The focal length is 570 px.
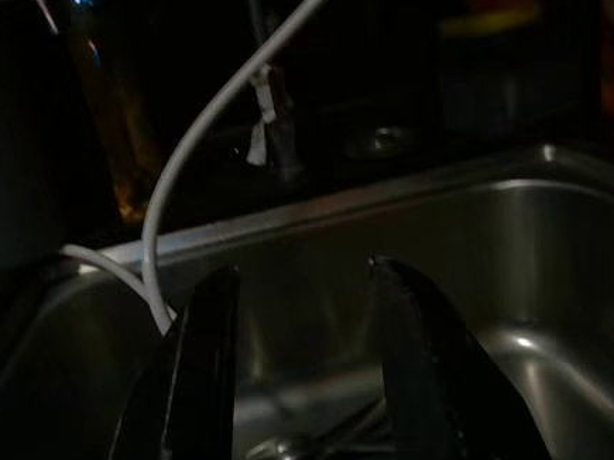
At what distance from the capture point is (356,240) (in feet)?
1.85

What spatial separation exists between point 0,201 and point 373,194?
0.35 m

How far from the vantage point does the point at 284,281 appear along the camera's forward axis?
0.57 metres

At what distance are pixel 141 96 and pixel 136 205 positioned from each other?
11.2 centimetres

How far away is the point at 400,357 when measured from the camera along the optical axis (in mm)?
94

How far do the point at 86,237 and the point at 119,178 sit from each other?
6.8cm

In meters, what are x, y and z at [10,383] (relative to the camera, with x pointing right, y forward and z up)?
(-0.218, 0.413, -0.113)

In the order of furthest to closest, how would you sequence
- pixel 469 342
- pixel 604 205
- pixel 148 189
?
pixel 148 189
pixel 604 205
pixel 469 342

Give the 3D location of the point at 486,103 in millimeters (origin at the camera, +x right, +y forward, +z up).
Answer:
(181, 593, 130)

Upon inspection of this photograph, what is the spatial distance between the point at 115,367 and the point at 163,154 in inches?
8.63

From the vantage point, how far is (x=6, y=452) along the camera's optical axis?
382 millimetres

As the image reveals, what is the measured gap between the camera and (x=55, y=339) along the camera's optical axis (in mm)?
488

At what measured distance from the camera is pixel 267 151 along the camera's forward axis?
0.59 m

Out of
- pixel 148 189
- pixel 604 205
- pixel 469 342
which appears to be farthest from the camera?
pixel 148 189

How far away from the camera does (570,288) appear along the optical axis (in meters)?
0.54

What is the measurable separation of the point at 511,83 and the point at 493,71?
2.3 cm

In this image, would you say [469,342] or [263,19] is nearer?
[469,342]

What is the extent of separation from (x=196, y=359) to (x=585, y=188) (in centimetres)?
49.9

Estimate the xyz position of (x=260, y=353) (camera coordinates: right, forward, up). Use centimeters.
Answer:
(-4.9, 58.9, -12.4)

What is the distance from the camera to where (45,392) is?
0.46m

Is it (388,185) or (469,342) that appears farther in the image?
(388,185)

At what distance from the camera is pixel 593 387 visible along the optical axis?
20.97 inches

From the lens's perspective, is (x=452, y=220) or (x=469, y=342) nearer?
(x=469, y=342)
